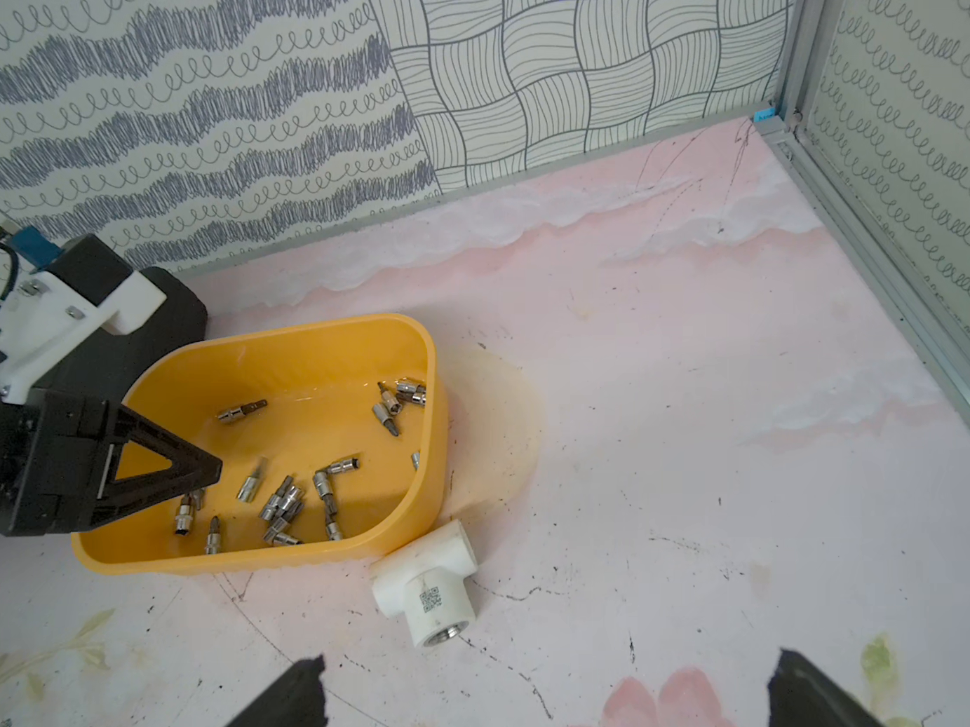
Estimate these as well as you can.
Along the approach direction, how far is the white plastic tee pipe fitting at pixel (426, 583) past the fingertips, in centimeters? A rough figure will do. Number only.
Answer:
14
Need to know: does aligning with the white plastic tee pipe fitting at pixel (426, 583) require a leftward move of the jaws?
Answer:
Yes.
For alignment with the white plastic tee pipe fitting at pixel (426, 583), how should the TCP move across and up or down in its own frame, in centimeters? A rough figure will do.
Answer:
left by 7 / down by 12
